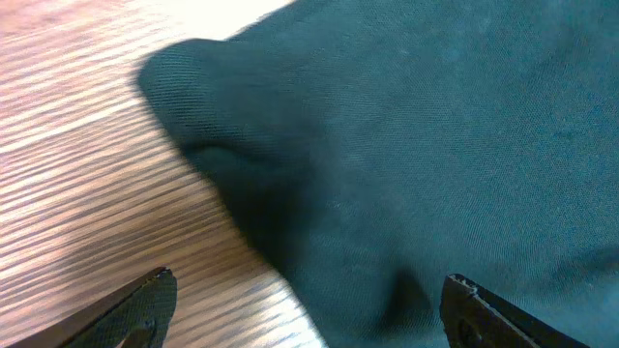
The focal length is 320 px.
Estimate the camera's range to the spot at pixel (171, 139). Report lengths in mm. 121 mm.
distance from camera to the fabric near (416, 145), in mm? 133 mm.
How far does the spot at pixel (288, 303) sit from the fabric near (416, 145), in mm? 83 mm.
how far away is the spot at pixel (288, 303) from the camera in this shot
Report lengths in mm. 124 mm.
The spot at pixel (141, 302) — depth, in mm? 77 mm.
